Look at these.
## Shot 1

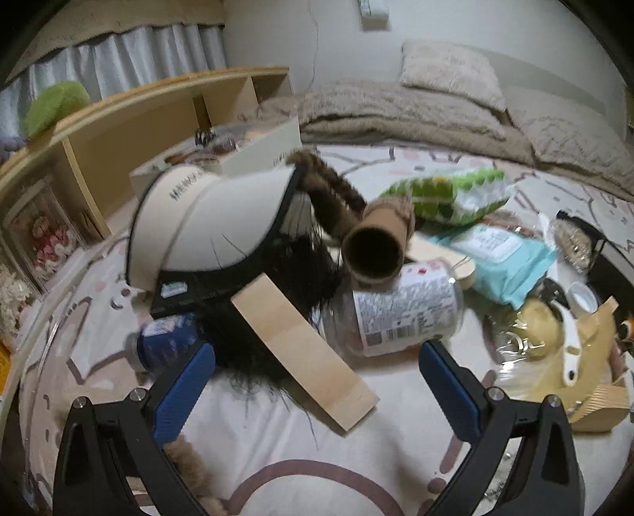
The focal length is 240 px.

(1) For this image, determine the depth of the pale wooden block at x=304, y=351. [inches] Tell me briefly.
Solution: Somewhere near 6.1 in.
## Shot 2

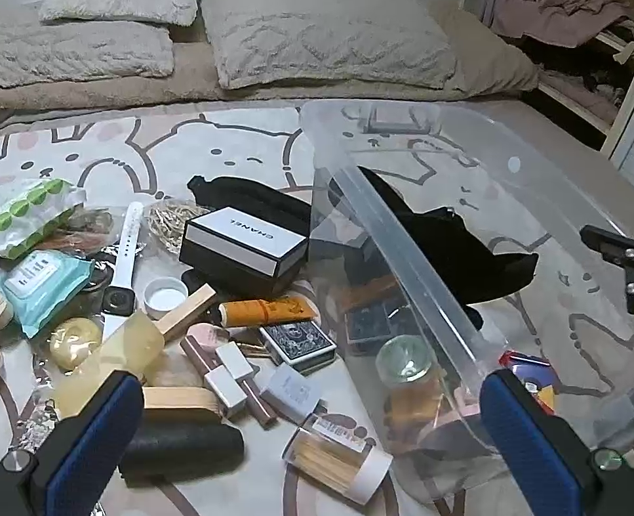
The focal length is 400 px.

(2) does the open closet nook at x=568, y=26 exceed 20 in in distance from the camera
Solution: Yes.
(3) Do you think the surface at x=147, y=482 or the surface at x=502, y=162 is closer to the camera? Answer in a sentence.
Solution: The surface at x=147, y=482 is closest.
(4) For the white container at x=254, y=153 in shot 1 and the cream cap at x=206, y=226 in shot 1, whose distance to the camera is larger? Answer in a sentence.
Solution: The white container, it's more distant.
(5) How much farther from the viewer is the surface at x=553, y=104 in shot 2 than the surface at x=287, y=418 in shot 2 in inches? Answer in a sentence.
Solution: The surface at x=553, y=104 in shot 2 sits 31.2 in further back.
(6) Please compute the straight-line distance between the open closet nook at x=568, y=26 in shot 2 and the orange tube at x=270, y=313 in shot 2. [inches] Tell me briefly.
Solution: Somewhere around 50.4 in.
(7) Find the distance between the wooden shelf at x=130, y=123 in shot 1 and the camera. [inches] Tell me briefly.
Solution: 19.4 in.
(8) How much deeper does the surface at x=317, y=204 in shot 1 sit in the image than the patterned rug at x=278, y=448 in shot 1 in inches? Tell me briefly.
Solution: 3.7 in, approximately.
